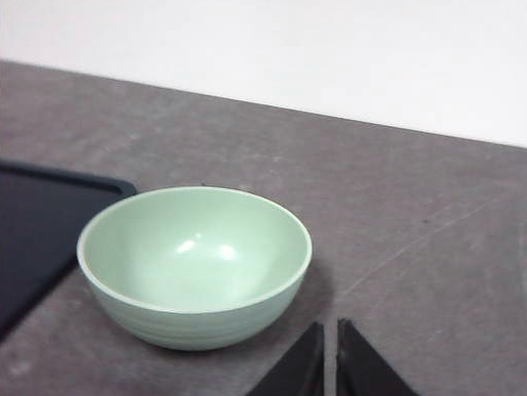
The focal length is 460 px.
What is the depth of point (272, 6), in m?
0.652
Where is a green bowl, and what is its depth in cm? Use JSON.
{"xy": [194, 264], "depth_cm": 34.9}
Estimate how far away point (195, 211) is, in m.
0.351
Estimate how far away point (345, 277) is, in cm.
36.9
